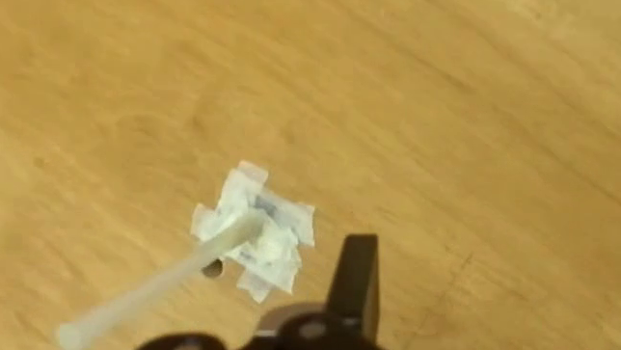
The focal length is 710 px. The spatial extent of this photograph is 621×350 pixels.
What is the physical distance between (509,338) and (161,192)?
0.147 m

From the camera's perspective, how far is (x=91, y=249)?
307 millimetres

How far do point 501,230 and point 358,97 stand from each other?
71 millimetres

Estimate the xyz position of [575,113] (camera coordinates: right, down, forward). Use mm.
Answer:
(90, -21, 231)

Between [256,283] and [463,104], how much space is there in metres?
0.105

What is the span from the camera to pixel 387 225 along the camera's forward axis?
0.849ft

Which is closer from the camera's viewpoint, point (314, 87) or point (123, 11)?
point (314, 87)

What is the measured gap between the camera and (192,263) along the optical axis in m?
0.236

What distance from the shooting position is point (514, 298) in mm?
242

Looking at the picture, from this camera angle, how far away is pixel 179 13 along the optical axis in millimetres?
286

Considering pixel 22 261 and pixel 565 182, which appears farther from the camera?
pixel 22 261

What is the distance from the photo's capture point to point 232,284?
284mm

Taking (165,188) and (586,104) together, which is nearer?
(586,104)

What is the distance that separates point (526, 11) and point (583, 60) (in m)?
0.026

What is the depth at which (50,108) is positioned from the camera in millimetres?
311

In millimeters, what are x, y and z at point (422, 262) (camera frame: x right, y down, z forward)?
(41, 32, 254)

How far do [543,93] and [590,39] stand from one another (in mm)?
24

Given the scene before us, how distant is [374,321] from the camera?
13.9cm

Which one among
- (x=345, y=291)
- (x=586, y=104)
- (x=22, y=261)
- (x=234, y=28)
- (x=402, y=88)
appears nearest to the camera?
(x=345, y=291)

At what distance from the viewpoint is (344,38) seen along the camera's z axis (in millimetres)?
261

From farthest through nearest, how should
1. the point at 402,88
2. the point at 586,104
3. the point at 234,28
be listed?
the point at 234,28
the point at 402,88
the point at 586,104

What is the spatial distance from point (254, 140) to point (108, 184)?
0.066m

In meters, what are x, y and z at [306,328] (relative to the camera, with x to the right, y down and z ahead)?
(0.000, 0.025, 0.116)
